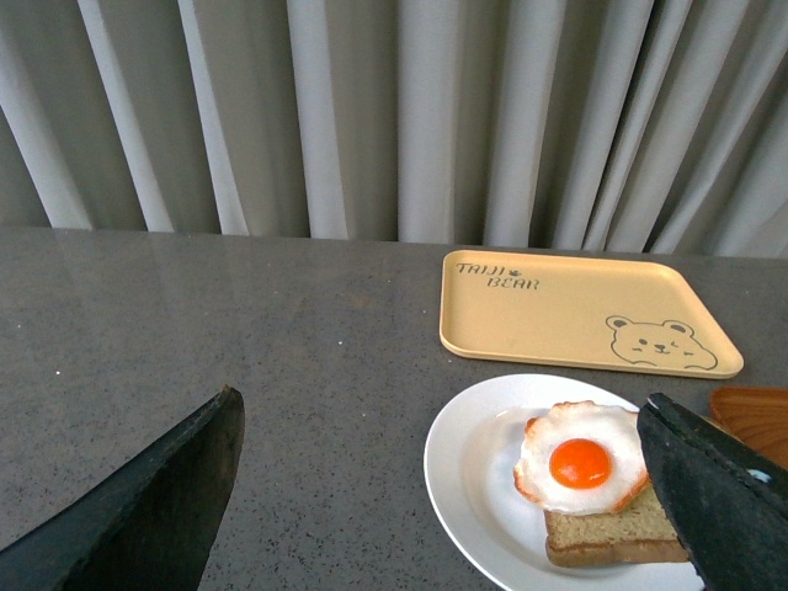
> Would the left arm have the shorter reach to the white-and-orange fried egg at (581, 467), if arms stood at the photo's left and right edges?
No.
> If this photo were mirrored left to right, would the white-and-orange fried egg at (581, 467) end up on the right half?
No.
